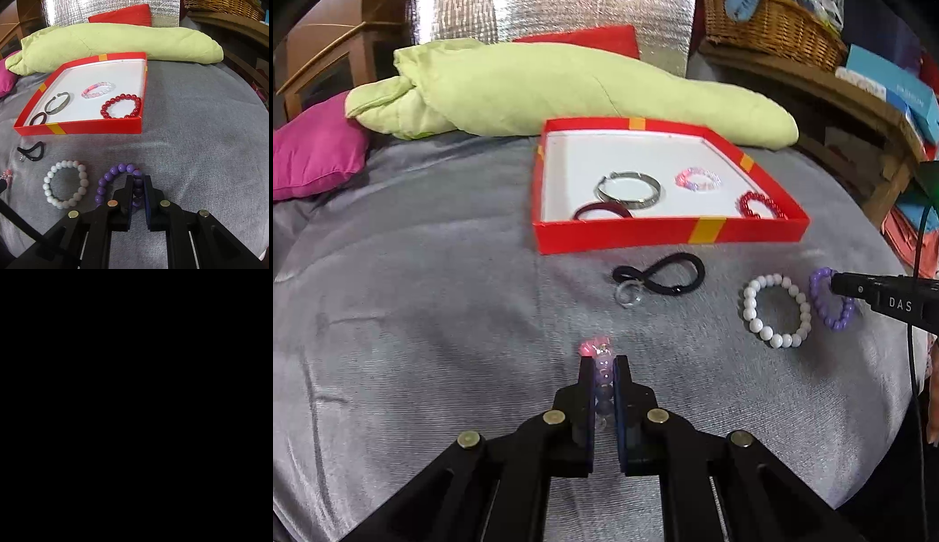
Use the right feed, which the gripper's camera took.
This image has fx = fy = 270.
In this picture, how far from the camera is the spot at pixel (742, 196)? A rough figure will do.

Approximately 27 centimeters

I'd like to know how much farther the green folded quilt seen at (554, 91) is than the red box seen at (670, 232) from where the camera is. A rough figure will do.

Approximately 13 centimeters

nearer the camera? the spot at pixel (497, 453) or the spot at pixel (530, 280)

The spot at pixel (497, 453)

Estimate the camera's range to the spot at pixel (525, 432). A rough figure will do.

Approximately 7 centimeters

